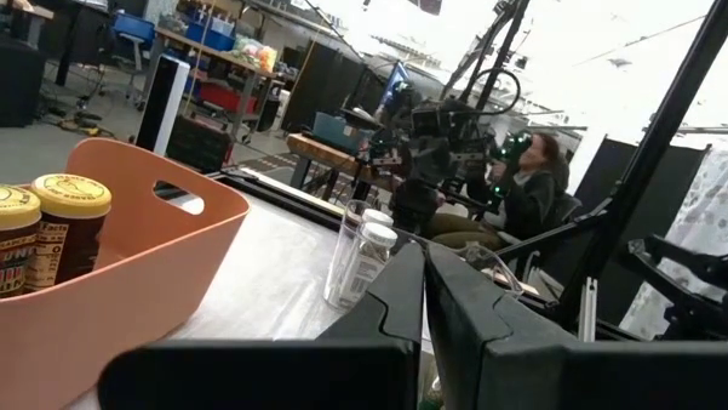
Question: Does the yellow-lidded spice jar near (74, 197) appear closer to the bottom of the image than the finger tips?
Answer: No.

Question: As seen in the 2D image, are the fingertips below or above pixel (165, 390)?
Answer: Above.

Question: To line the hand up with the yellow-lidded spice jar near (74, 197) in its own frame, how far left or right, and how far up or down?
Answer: 23.2 cm left, 3.9 cm down.

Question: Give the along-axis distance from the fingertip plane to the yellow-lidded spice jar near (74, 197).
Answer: 15.7 cm.

